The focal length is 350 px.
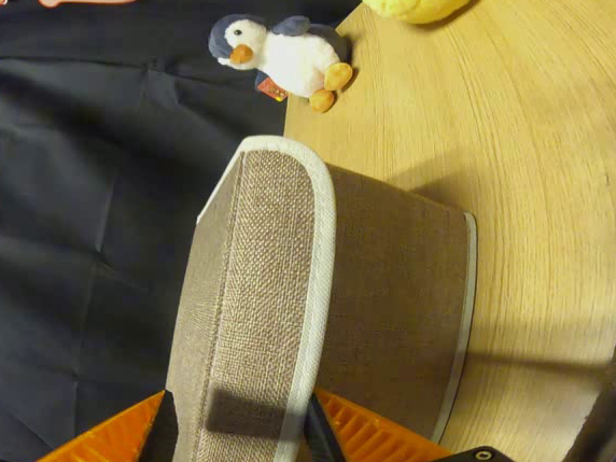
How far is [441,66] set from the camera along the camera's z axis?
0.336 metres

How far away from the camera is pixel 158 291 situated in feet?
2.732

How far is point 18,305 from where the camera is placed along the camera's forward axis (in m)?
0.677

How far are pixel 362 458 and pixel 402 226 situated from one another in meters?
0.160

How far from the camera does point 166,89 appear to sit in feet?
3.000

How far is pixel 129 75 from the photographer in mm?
883

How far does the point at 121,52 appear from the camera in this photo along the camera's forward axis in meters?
0.829

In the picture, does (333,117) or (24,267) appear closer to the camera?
(333,117)

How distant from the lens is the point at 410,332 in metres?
0.210

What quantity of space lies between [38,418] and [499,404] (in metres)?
1.039

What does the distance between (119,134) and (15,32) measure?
1.857 ft

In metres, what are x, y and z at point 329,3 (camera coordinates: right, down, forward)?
(0.076, -0.548, 0.601)

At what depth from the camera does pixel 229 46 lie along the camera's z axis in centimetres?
48.4

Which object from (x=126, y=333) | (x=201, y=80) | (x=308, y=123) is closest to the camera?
(x=308, y=123)

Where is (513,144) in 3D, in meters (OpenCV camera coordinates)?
(0.174, -0.082, 0.249)

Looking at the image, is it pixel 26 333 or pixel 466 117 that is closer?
pixel 466 117

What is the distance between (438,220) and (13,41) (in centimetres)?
129.6

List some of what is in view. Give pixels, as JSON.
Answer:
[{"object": "storage box lid", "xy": [248, 321]}]
